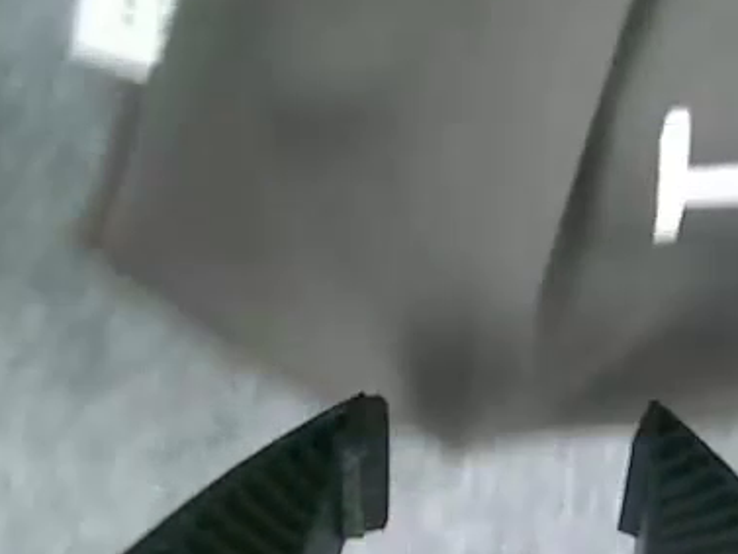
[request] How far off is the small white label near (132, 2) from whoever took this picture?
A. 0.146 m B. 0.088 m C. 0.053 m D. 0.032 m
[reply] A
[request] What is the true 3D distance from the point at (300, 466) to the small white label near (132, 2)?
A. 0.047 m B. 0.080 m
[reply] B
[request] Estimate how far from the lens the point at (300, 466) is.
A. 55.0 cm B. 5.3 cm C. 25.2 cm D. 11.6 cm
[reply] D
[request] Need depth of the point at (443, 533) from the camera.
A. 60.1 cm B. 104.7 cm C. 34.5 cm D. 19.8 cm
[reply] D
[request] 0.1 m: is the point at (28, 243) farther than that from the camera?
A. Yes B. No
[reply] A
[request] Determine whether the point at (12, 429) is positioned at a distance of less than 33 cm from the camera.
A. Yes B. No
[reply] A
